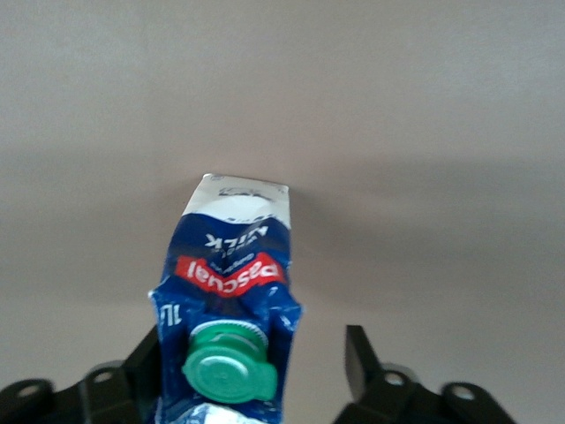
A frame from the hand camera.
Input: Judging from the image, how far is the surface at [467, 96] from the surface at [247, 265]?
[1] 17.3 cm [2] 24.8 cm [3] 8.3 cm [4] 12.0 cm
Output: [2]
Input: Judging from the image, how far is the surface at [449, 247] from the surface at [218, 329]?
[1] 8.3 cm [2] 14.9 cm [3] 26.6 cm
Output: [3]
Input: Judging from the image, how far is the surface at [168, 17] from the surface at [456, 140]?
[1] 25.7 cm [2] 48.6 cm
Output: [1]
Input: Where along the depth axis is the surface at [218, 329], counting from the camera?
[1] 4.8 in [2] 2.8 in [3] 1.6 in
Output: [1]
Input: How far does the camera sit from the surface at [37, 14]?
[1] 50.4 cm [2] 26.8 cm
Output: [2]
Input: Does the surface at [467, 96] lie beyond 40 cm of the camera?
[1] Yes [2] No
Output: [2]
